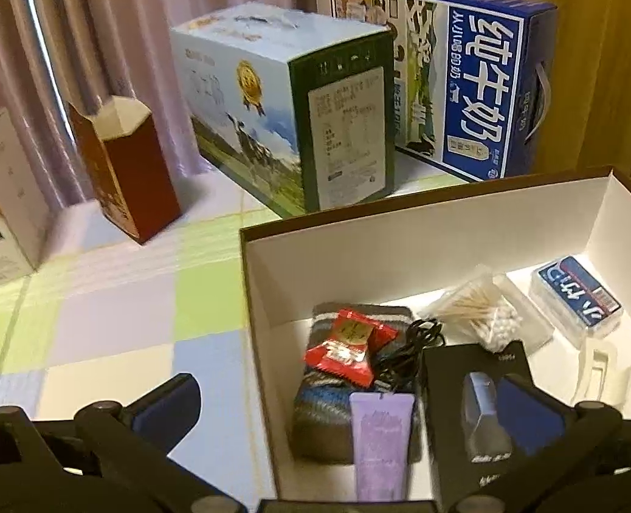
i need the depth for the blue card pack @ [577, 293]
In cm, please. The depth is 35.8 cm.
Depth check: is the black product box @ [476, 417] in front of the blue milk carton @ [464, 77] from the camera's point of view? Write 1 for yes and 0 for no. 1
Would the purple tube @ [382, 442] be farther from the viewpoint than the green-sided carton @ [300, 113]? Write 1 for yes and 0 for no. 0
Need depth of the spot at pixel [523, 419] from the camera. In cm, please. 10.6 cm or so.
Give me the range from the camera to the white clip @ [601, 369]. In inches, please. Estimated at 12.2 in.
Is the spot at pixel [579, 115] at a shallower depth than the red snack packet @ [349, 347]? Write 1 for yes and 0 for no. 0
